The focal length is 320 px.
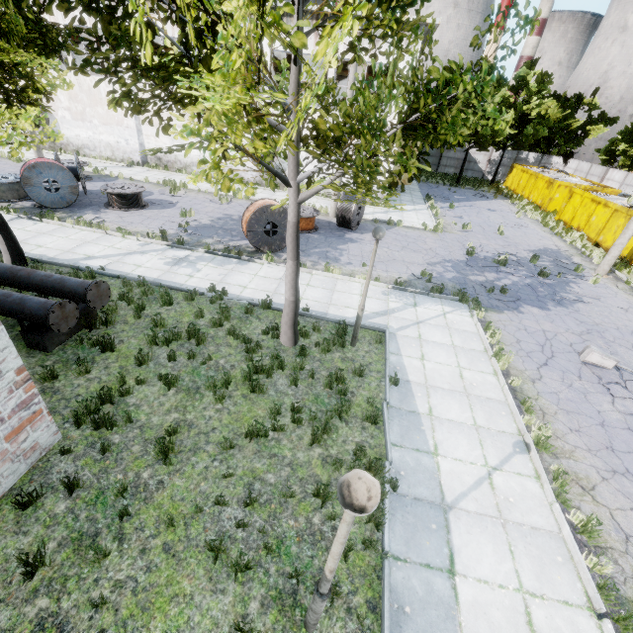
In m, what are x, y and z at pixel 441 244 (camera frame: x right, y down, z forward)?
(6.87, -3.94, 17.38)

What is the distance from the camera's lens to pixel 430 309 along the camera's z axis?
37.2 ft

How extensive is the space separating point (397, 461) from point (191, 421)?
417 cm

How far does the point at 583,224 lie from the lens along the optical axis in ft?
73.0

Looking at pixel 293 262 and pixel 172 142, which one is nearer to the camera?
pixel 293 262

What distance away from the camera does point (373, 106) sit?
5414 mm

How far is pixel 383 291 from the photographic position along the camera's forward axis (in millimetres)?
12047

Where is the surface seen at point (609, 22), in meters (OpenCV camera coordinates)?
(73.84, -74.08, 79.69)

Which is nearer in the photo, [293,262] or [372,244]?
[293,262]

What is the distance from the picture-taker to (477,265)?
15406mm

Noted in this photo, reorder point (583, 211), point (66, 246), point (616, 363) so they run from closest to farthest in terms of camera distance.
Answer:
point (616, 363), point (66, 246), point (583, 211)

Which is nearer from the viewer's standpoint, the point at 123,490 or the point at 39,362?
the point at 123,490

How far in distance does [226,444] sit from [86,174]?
920 inches

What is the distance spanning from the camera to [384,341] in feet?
30.8

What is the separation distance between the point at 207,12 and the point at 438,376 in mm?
8422

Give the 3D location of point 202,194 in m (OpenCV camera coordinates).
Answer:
(-7.28, -7.79, 20.17)

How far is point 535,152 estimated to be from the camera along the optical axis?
39.2 meters

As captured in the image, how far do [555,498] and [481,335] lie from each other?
17.3ft

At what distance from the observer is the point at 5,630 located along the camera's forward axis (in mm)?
3764

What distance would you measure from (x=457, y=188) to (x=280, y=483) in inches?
1397

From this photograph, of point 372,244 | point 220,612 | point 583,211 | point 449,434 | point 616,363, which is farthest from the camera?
point 583,211

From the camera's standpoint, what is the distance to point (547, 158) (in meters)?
38.2

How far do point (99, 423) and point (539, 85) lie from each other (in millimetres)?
44873
